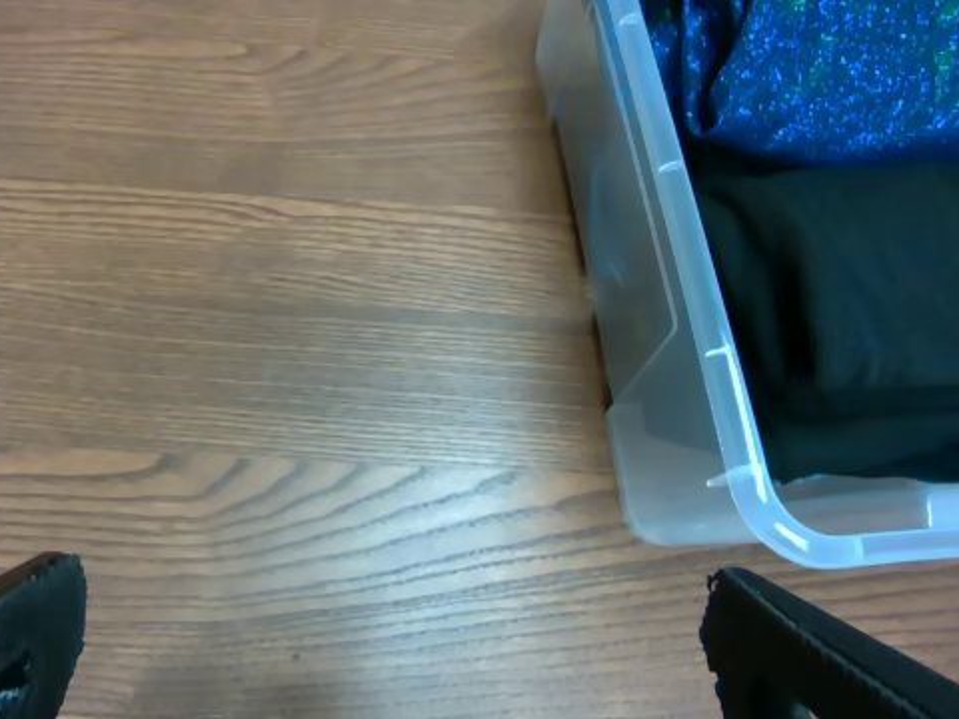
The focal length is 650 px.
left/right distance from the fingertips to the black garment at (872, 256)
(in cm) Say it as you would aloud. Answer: Eighteen centimetres right
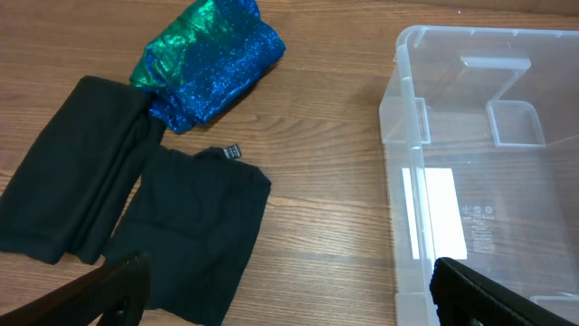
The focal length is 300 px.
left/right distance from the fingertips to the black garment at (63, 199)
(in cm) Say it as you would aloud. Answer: Twenty-seven centimetres left
